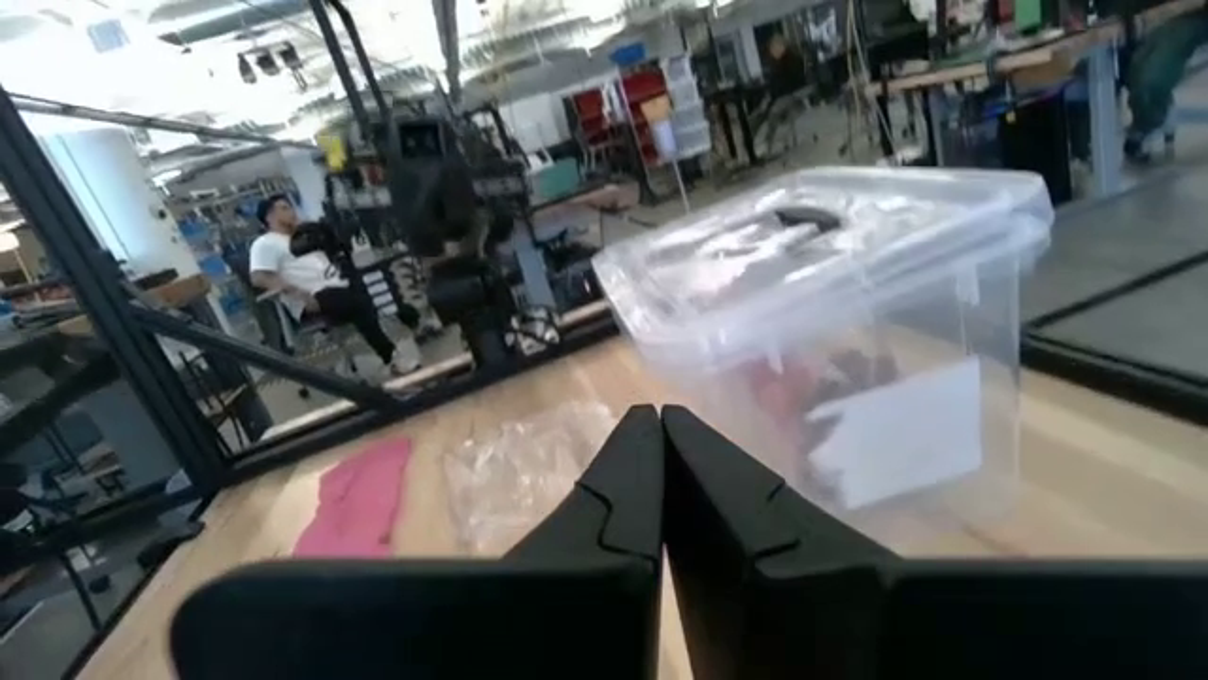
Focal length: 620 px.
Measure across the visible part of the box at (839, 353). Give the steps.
True span ~ 17.5 cm
Edge pixels: (636, 348), (1017, 358)
Span in pixels = sqrt((1017 - 636)**2 + (358 - 348)**2) = 381 px
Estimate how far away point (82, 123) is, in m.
4.058
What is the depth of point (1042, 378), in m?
0.416
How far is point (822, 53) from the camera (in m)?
4.880
